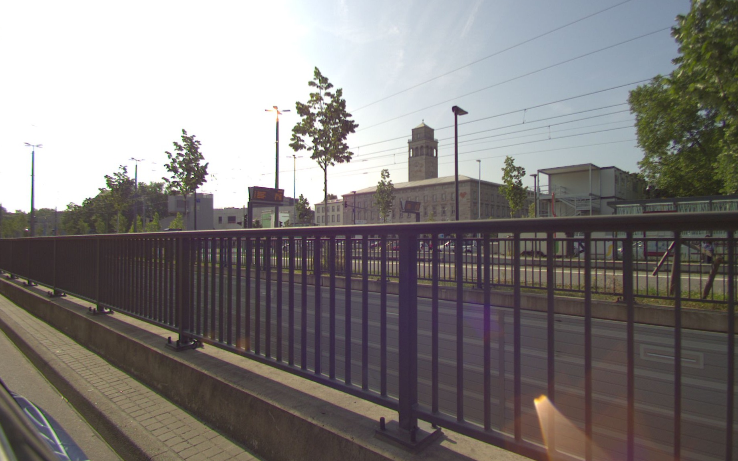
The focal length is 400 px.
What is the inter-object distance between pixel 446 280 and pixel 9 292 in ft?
31.2

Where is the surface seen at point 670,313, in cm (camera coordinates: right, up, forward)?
(432, -116, 576)

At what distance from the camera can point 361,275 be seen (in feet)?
39.4

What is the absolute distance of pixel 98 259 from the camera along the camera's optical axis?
5139mm

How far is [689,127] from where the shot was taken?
38616mm

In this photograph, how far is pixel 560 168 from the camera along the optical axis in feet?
127

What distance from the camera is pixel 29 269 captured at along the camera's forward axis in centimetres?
826

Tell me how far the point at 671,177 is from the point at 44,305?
50.8m

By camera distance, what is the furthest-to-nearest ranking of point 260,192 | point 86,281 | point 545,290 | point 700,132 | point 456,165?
point 700,132 → point 260,192 → point 456,165 → point 545,290 → point 86,281

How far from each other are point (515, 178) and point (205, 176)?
1757cm

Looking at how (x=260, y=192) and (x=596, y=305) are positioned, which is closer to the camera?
(x=596, y=305)

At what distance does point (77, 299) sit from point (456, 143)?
9.24 meters

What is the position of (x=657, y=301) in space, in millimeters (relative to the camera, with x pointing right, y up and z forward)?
(4519, -1088, 6289)

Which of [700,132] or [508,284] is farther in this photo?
[700,132]

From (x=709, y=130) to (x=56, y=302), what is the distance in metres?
60.4

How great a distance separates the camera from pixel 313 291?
10.8 m

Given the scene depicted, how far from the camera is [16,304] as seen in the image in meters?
8.02

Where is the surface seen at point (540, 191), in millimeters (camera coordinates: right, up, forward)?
(17066, 3771, 39863)

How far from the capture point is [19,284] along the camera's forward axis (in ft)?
28.7

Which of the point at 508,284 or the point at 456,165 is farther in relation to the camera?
the point at 456,165

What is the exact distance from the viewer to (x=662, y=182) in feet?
133

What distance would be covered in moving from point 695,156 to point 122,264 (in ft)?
168

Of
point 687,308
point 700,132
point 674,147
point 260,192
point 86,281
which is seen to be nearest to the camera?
point 687,308
